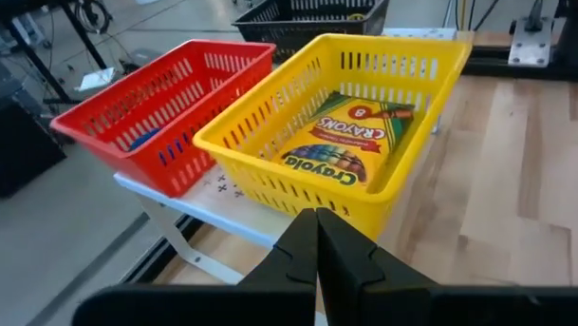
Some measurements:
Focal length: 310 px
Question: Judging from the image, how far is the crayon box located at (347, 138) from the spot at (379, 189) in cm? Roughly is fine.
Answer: 5 centimeters

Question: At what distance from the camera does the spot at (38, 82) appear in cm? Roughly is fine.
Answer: 294 centimeters

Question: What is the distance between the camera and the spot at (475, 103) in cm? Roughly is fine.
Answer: 46 centimeters

